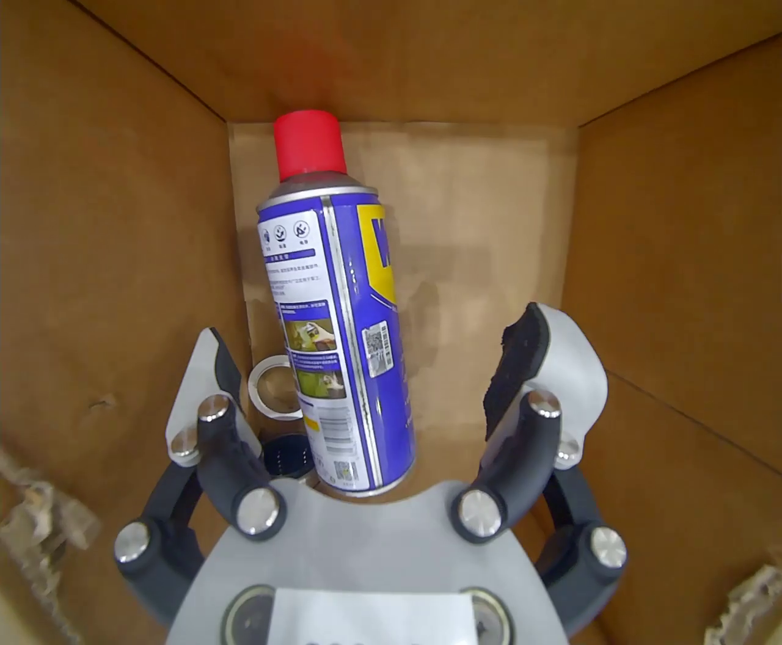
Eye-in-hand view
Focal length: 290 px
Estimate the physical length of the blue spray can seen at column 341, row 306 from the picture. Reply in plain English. I'd say 7.7 inches.
